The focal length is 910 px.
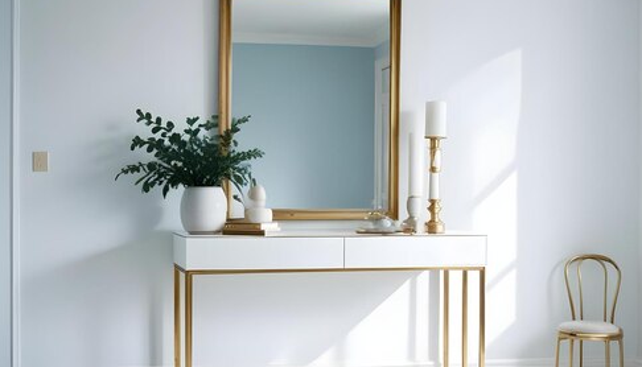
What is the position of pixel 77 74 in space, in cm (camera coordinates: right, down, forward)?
(-117, -52, 444)

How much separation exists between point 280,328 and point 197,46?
1.46 metres

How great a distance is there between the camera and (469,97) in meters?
4.78

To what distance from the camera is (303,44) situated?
460cm

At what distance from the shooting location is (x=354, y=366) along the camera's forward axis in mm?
4636

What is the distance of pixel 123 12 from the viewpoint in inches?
176

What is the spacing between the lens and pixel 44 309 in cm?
441

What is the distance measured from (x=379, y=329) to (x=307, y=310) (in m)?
0.40

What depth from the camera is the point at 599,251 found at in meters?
4.92

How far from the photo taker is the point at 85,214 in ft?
14.6

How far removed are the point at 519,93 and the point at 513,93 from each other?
0.12 ft

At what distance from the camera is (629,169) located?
4.95 metres

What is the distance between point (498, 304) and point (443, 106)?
1131 millimetres

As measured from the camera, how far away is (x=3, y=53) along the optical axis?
4352 mm

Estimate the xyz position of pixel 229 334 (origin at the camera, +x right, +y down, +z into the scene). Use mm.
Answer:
(-456, 752, 4536)

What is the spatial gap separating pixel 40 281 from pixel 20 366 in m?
0.41

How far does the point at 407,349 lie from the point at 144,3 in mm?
2189

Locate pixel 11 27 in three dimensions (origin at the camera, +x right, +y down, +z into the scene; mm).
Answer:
(-1461, -738, 4357)
